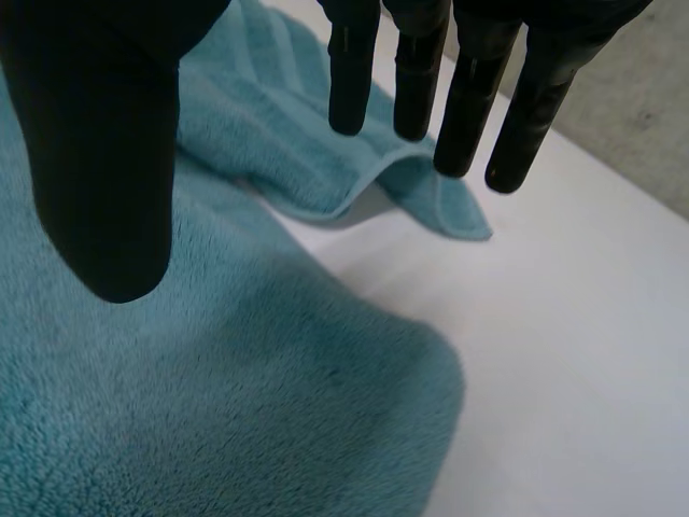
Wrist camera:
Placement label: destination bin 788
Assess if the spot at pixel <587, 444> is at a larger distance from the camera than the spot at pixel <660, 112>. (yes/no)
=> no
the depth at the spot at pixel <685, 363>? (Unit: mm)
=> 370 mm
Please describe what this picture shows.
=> The picture shows black gripper fingers above a rumpled teal towel that lies on a smooth white surface.
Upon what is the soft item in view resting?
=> It is resting on a white surface.
Out of the spot at pixel <536, 240> and the spot at <570, 354>, which one is the farther away?
=> the spot at pixel <536, 240>
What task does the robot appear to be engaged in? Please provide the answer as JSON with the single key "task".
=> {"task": "handling or folding a teal towel"}
Depth estimate for the spot at pixel <524, 429>, please. (Unit: mm)
=> 289 mm
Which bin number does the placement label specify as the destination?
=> The label specifies bin 788.
